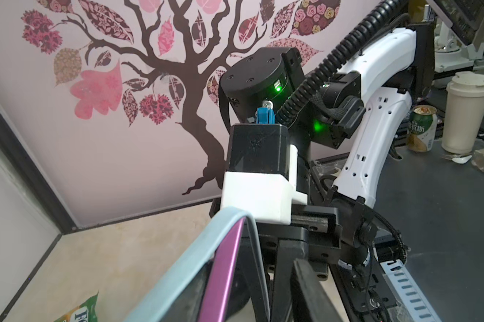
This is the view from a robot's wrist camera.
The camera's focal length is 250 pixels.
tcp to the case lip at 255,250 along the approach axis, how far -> 15 millimeters
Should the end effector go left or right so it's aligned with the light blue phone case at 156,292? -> left
